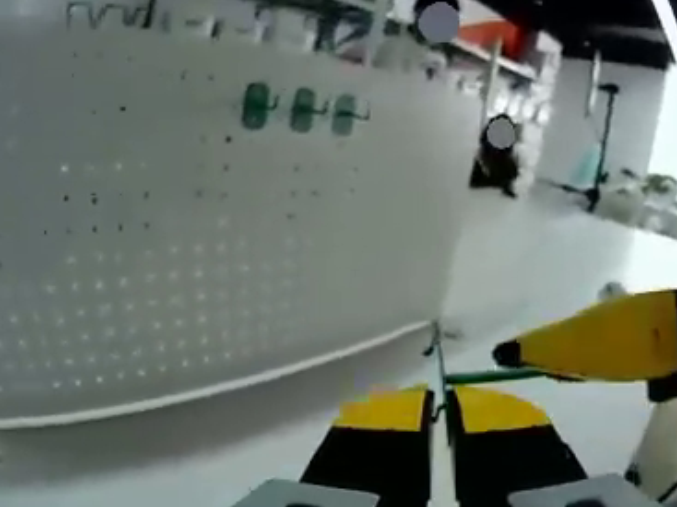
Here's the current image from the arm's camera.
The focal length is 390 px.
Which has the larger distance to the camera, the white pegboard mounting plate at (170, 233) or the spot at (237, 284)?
The spot at (237, 284).
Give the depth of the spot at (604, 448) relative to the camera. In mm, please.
342 mm.
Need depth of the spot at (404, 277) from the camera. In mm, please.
559 mm.
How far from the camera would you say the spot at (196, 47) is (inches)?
11.5 in.
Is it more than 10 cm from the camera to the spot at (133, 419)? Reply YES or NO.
YES.
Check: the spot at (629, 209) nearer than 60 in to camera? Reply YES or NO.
NO.
